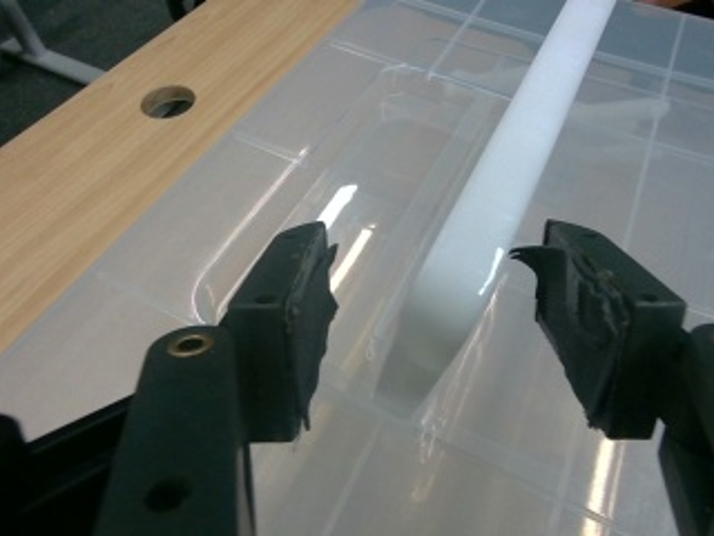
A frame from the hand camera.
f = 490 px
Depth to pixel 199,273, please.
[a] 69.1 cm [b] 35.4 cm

[b] 35.4 cm

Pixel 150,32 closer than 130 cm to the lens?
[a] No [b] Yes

[a] No

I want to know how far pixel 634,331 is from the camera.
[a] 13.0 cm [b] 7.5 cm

[b] 7.5 cm

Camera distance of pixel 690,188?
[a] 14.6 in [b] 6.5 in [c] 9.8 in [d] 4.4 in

[a] 14.6 in

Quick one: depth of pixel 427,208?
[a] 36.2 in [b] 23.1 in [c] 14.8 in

[c] 14.8 in

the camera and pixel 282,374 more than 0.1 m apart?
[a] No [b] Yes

[a] No

